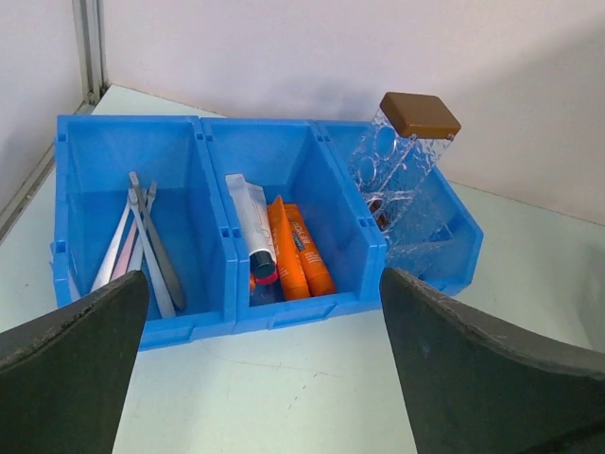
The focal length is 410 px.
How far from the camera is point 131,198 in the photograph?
0.477 meters

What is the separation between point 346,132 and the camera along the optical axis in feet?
1.835

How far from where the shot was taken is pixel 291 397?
420mm

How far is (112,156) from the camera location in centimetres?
46.1

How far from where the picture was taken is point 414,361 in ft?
0.387

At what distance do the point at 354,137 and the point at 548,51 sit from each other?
0.300 m

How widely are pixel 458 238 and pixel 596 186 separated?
0.419 m

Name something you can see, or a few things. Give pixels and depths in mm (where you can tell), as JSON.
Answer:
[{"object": "blue bin", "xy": [146, 334]}, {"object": "toothpaste tubes", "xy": [302, 250], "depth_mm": 508}, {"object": "white tube", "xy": [249, 213], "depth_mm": 487}, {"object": "toothbrushes", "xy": [146, 241], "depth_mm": 456}, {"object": "brown lid", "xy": [421, 115], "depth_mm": 460}]

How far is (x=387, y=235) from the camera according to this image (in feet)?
1.954

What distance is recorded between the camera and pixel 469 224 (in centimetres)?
50.4

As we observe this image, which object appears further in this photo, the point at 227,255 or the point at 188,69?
the point at 188,69

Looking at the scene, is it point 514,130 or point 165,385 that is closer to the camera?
point 165,385

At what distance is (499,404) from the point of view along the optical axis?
77 millimetres

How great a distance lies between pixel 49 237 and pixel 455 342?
1.588 ft

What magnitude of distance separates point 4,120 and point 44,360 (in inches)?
19.53

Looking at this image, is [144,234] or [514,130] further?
[514,130]

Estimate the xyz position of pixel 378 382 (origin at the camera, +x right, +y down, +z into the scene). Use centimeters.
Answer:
(8.4, 17.4, 46.4)

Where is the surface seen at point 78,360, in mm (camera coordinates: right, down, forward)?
(-53, 32, 91)
